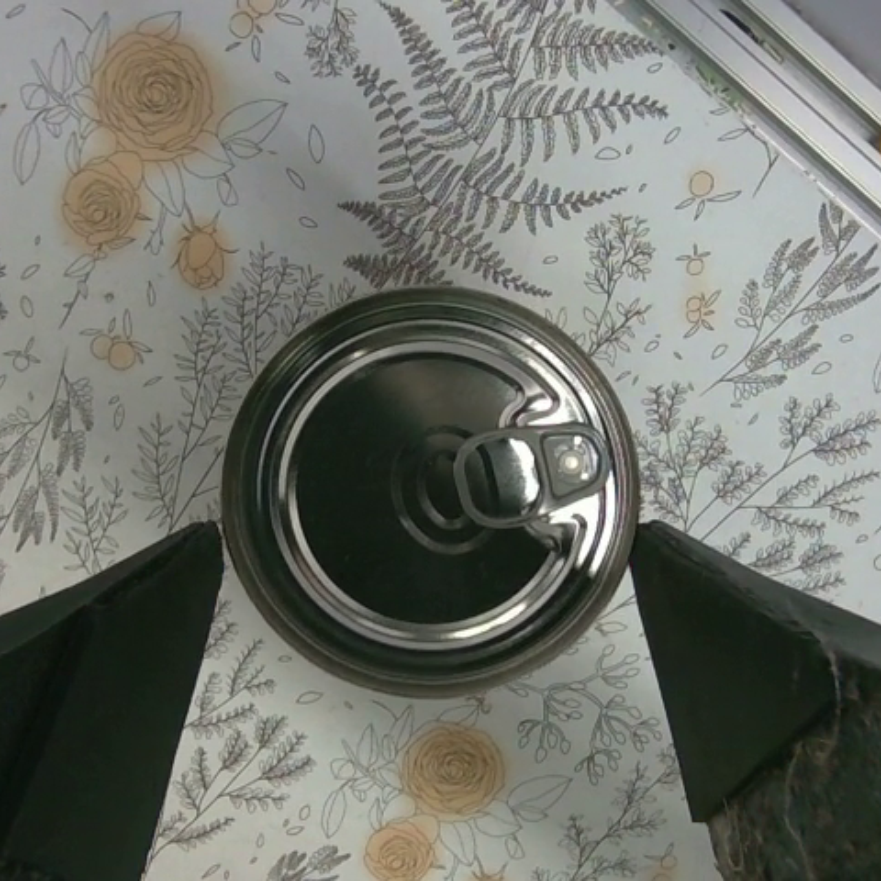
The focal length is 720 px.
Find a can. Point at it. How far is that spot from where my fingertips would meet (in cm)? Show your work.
Where the fingertips would meet: at (427, 538), depth ≈ 14.9 cm
Can: at (430, 500), depth ≈ 15.2 cm
Forward = object depth − fingertip depth = 15.2 − 14.9 = 0.3 cm
Right of the fingertips ≈ 0.1 cm
Down from the fingertips ≈ -0.8 cm
Distance = √(forward² + right² + down²) = √(0.3² + 0.1² + (-0.8)²) = 0.9 cm
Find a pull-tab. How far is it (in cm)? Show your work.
Location: (516, 476)
Edge pixels: (458, 488), (606, 458)
Span in the image = √((606 − 458)² + (488 − 458)²) = 151 px
Physical span ≈ 3.2 cm
Distance = focal length × physical span ÷ span in the image = 720 × 3.2 ÷ 151 = 15.3 cm
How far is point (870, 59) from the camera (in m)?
0.278
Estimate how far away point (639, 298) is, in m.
0.249
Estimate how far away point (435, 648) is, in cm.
15.3
